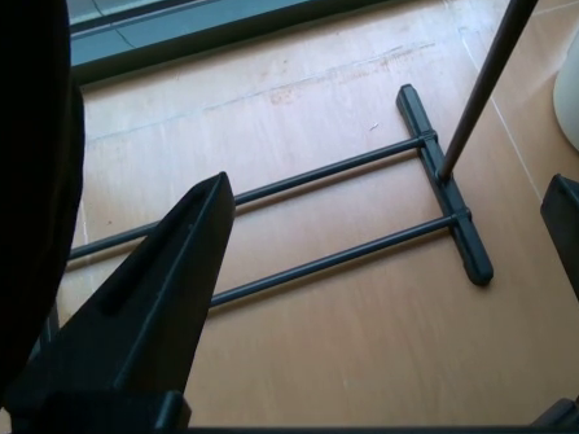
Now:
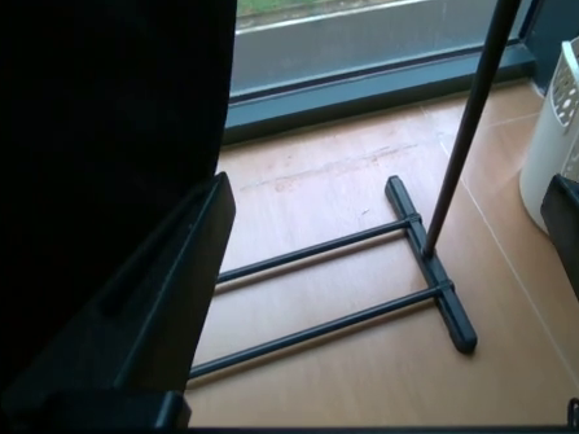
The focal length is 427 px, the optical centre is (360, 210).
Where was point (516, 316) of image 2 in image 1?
[537, 246]
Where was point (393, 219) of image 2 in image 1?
[405, 136]
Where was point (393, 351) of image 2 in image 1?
[403, 283]
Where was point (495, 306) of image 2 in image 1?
[515, 234]
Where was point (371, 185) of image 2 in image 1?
[380, 95]
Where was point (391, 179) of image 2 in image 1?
[404, 88]
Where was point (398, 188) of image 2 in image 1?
[411, 99]
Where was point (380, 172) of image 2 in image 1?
[390, 79]
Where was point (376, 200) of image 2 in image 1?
[386, 113]
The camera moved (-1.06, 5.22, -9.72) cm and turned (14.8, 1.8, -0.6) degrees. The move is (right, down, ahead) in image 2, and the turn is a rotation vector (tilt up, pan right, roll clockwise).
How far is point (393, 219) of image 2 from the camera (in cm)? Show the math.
Match in image 1: (405, 136)
Lens distortion: small
Without the rotation = (405, 136) rotated by (-14.8, -1.8, 0.6) degrees = (391, 248)
Parallax in y = 248 - 219 = 29 px
Pixels from centre = 248 - 210 = 38 px
Depth = (focal length * move down - pixels from centre * move ahead) / parallax = (427 * 5.22 - 38 * (-9.72)) / 29 = (2228.94 - (-369.36)) / 29 = 2598.3 / 29 = 89.6 cm
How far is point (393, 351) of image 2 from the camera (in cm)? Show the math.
Match in image 1: (403, 283)
Lens distortion: small
Without the rotation = (403, 283) rotated by (-14.8, -1.8, 0.6) degrees = (391, 405)
Parallax in y = 405 - 351 = 54 px
Pixels from centre = 405 - 210 = 195 px
Depth = (focal length * move down - pixels from centre * move ahead) / parallax = (427 * 5.22 - 195 * (-9.72)) / 54 = (2228.94 - (-1895.4)) / 54 = 4124.34 / 54 = 76.4 cm
